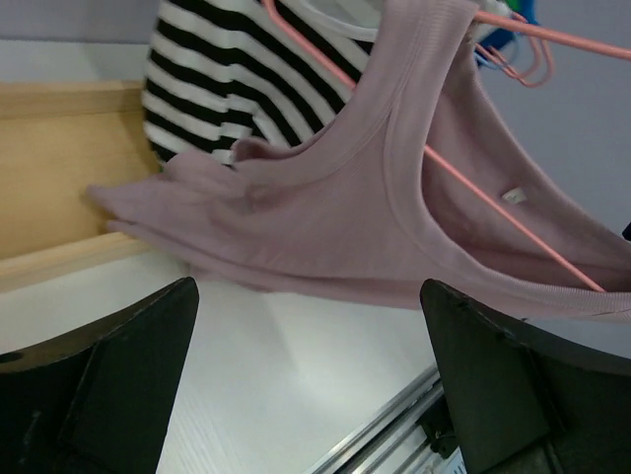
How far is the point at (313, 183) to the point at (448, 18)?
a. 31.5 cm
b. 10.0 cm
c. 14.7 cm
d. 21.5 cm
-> c
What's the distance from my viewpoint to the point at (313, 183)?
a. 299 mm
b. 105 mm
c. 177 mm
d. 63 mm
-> a
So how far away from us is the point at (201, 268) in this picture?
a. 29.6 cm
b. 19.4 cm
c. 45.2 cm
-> c
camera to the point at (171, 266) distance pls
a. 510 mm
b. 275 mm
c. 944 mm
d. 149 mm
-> a
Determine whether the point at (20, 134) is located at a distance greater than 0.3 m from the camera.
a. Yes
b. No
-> a
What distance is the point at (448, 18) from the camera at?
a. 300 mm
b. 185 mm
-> b
